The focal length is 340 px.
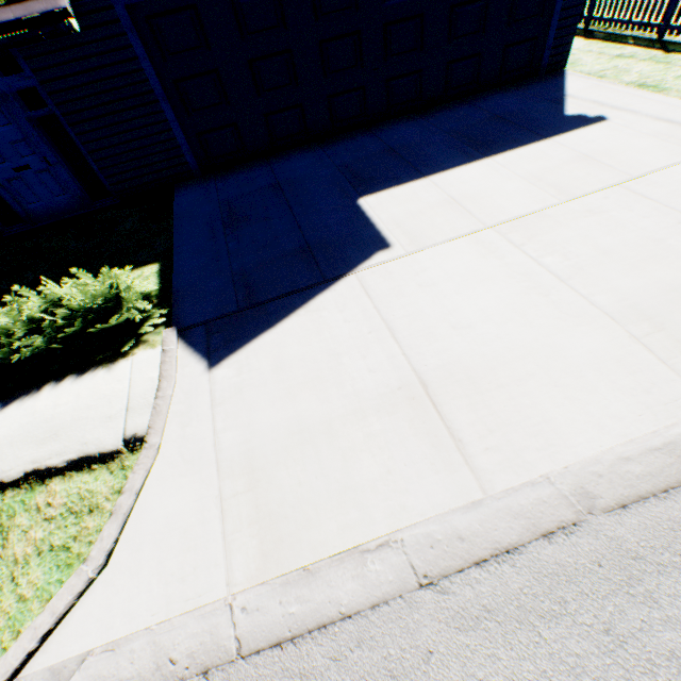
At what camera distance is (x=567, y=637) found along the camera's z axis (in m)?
2.15

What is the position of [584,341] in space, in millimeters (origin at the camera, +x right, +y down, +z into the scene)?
(2471, 5, 3445)

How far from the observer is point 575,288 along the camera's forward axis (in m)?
3.91

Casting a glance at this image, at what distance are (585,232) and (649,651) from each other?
172 inches

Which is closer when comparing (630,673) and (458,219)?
(630,673)

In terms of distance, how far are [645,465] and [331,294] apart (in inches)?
139

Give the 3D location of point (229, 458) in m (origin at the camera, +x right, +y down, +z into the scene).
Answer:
(-1.06, 1.12, 3.25)

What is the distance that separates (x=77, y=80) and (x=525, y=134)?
27.5 feet

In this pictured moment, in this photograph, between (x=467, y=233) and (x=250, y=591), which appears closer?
(x=250, y=591)

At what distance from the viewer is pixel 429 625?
2295 mm

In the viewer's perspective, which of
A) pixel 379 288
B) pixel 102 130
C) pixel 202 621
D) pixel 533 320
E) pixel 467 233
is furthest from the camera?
pixel 102 130

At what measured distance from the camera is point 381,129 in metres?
7.95

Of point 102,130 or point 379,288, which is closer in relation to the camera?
point 379,288

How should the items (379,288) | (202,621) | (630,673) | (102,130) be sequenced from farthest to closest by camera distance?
(102,130) > (379,288) > (202,621) > (630,673)

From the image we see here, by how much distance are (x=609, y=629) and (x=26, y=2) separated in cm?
915

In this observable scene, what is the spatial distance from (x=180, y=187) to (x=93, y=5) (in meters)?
2.93

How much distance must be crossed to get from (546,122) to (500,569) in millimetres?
8052

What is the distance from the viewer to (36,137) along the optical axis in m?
6.45

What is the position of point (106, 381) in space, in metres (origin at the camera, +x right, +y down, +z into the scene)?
(-2.79, 0.49, 4.07)

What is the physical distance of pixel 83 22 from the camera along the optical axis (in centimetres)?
565

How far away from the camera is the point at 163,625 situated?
8.27 ft

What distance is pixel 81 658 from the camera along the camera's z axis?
2.47 meters

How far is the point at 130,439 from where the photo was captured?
3.49 meters
